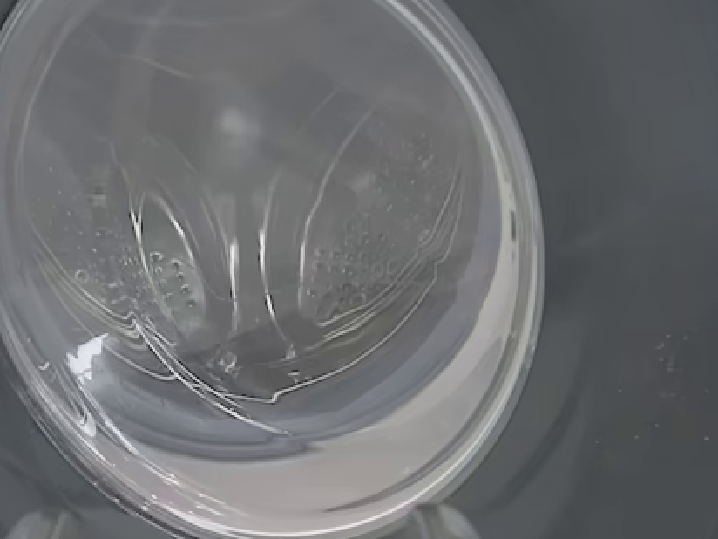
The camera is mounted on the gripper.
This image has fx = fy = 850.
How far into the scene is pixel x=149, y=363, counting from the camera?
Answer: About 51.6 cm
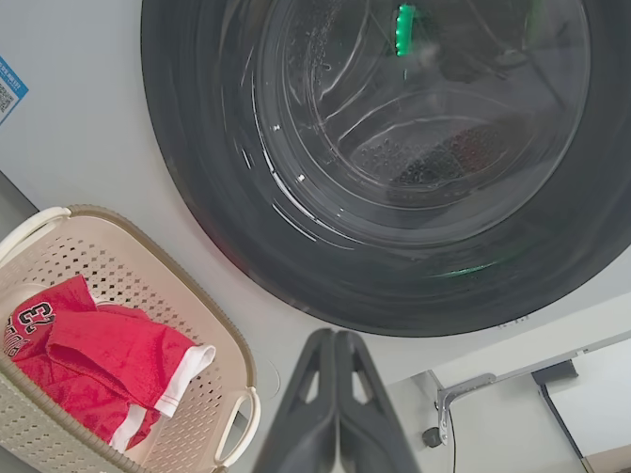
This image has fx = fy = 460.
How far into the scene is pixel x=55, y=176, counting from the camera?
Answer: About 52.4 cm
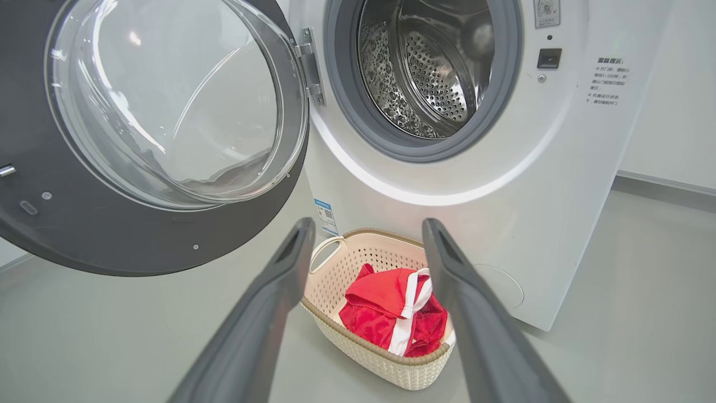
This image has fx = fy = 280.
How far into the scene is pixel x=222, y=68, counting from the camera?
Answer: About 34.6 cm
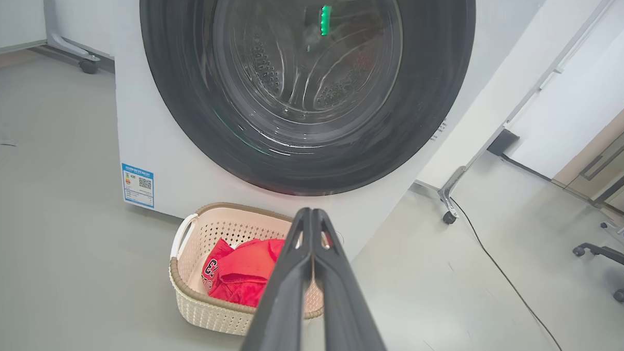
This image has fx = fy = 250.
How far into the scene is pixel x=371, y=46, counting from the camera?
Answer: About 42.2 cm
